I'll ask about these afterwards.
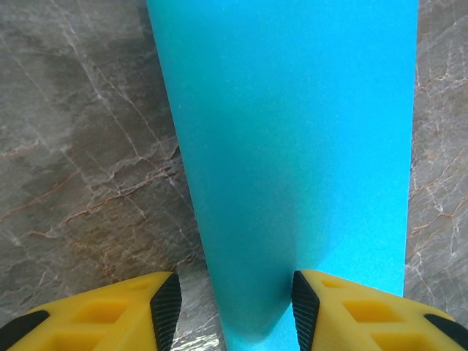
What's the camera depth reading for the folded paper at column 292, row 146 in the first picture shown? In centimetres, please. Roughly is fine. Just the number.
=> 9
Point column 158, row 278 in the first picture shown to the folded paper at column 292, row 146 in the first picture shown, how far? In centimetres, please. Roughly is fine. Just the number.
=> 6
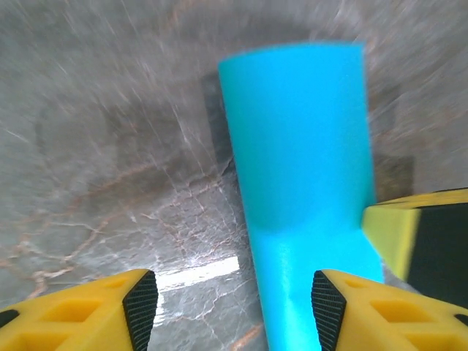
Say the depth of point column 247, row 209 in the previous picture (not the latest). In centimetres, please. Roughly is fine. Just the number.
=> 9
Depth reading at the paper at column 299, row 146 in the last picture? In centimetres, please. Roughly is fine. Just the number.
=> 13
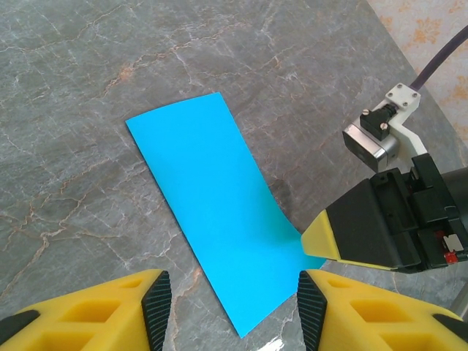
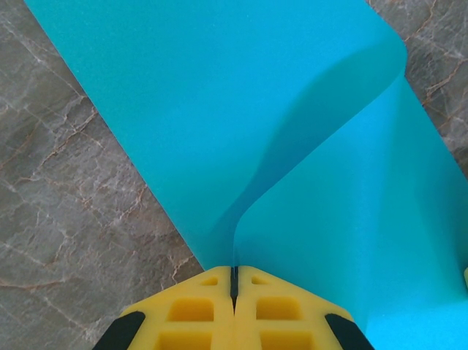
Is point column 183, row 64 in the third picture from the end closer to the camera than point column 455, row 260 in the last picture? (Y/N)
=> N
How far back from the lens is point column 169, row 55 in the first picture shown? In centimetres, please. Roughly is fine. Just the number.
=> 7
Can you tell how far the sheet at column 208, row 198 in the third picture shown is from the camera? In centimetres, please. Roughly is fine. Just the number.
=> 24
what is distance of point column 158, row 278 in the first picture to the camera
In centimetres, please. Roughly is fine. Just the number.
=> 8
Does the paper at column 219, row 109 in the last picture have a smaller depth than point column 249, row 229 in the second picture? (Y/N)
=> Y
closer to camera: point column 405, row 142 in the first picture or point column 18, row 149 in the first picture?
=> point column 18, row 149 in the first picture
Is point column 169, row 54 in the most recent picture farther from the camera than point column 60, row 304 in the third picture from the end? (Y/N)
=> Y
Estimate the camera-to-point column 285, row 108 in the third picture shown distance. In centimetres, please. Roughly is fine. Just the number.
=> 34
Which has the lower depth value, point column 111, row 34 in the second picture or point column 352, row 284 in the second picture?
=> point column 352, row 284 in the second picture
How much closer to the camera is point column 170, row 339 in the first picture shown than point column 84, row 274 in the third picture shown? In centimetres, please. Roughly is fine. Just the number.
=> 9
